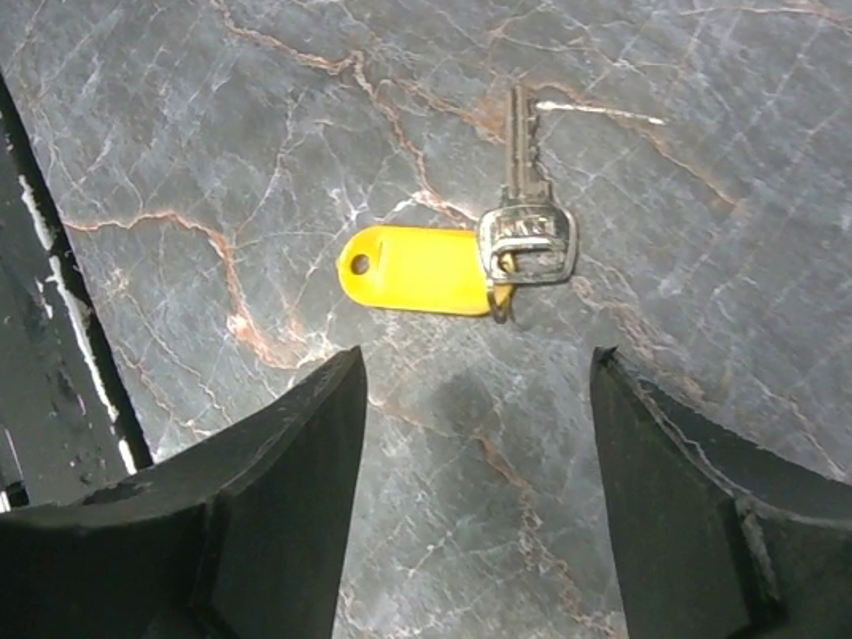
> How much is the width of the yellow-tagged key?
2.1cm.
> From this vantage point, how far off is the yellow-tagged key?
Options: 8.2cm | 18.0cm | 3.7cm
18.0cm
